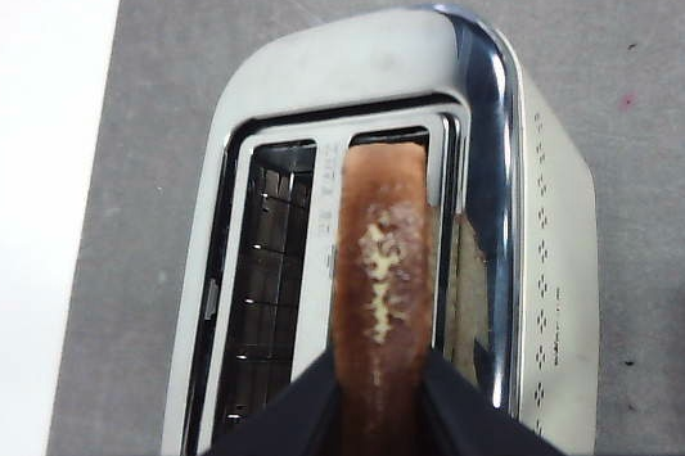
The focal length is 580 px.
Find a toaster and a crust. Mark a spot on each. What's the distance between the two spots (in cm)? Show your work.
Toaster: pixel (343, 61), depth ≈ 25.5 cm
Crust: pixel (383, 267), depth ≈ 10.0 cm
Gap across the image ≈ 8.2 cm
Depth gap = 25.5 - 10.0 = 15.5 cm
Distance = √(gap across the image² + depth gap²) = √(8.2² + 15.5²) = 17.5 cm
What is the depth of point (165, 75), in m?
0.606
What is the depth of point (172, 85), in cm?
59.6
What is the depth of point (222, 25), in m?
0.578
